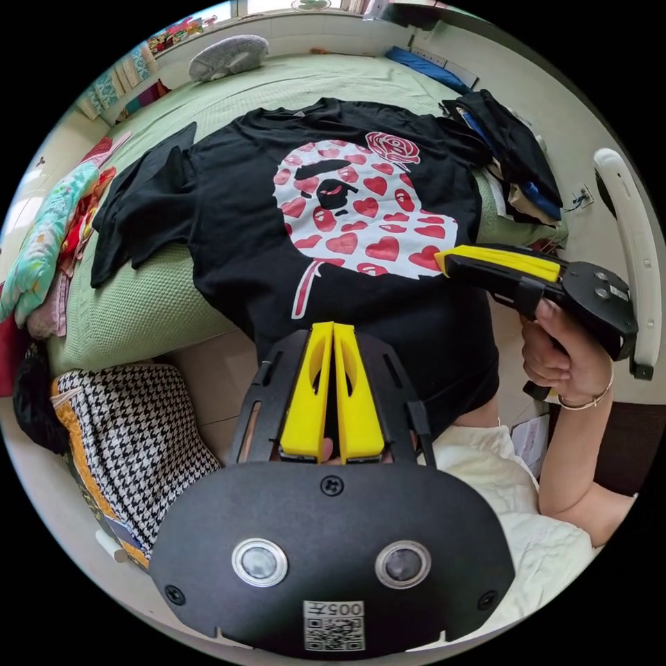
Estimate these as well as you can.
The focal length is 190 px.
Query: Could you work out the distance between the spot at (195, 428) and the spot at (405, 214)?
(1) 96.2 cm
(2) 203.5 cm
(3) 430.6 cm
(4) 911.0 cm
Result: 1
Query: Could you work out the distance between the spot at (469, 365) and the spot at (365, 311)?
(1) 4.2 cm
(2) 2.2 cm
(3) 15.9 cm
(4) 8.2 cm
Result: 3
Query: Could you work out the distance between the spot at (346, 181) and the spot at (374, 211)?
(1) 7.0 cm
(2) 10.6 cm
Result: 1
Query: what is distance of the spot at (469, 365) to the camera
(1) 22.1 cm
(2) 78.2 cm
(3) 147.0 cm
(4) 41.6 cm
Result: 1
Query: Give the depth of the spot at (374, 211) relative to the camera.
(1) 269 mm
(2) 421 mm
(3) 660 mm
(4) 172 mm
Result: 1
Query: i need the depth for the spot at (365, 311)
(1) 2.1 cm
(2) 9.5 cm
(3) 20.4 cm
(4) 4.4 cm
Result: 3
